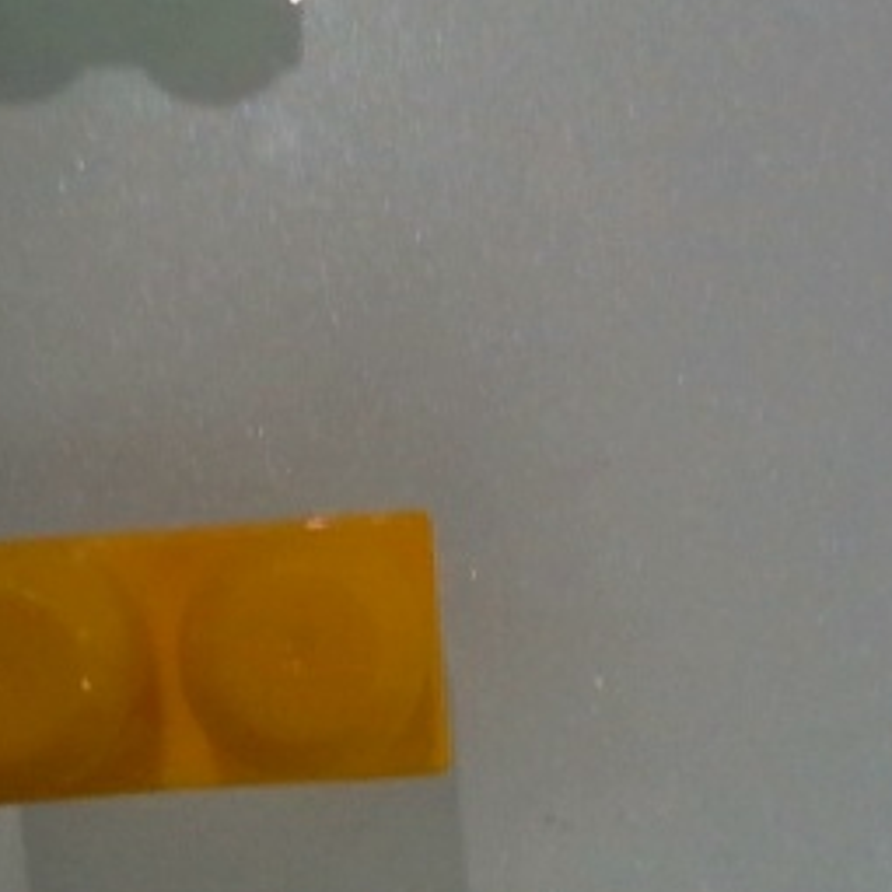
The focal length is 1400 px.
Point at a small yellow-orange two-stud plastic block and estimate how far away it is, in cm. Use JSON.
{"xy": [183, 662], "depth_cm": 15.5}
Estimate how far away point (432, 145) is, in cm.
23.2
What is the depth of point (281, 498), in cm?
22.1
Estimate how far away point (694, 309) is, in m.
0.225
